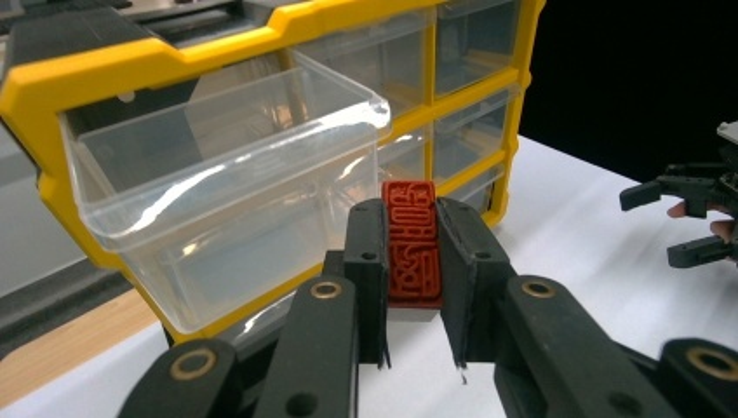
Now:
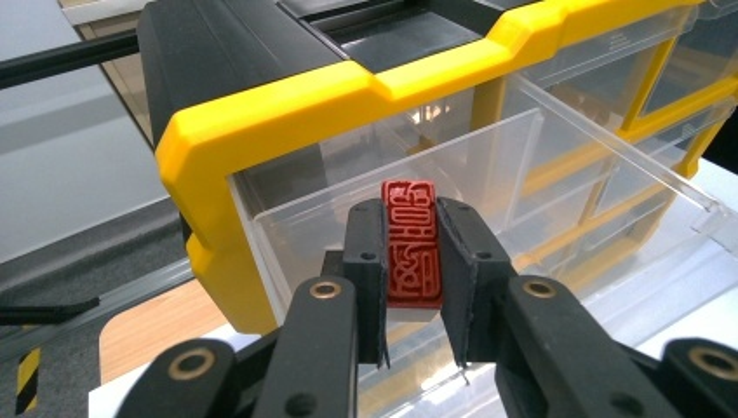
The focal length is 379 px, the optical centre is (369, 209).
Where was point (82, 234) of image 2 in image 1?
out of view
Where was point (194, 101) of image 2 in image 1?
[27, 60]
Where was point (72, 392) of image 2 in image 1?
out of view
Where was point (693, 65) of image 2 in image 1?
[475, 58]
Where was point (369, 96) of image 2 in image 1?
[166, 58]
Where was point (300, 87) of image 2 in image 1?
[110, 52]
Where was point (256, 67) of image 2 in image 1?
[85, 46]
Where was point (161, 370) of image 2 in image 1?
on the gripper
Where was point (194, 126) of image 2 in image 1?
[23, 73]
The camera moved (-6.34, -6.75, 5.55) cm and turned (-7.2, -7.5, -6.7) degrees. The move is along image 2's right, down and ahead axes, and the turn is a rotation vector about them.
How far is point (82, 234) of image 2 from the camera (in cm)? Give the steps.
Same point in image 1: out of view, so can't triangulate
Depth ≈ 133.8 cm
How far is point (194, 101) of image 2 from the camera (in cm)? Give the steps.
Same point in image 1: (27, 60)
Lens distortion: small
Corrected for the turn = (27, 60) rotated by (7.2, 7.5, 6.7) degrees = (111, -15)
Disparity in y = -15 - 101 = -116 px
Pixels from centre = -15 - 209 = -224 px
Depth = (focal length × move down - pixels from centre × move ahead) / disparity = (379 × (-6.75) - (-224) × 5.55) / (-116) = (-2558.25 - (-1243.2)) / (-116) = -1315.05 / (-116) = 11.3 cm
